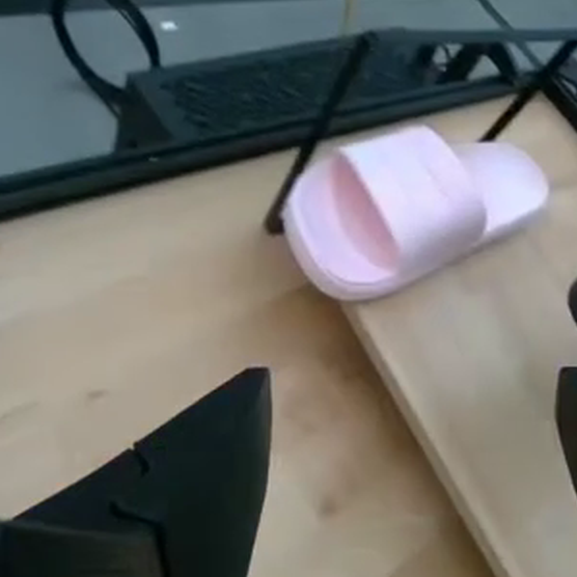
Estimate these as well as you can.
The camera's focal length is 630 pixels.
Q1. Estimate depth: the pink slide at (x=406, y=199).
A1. Estimated at 0.384 m.

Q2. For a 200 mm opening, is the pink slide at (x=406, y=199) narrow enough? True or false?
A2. True

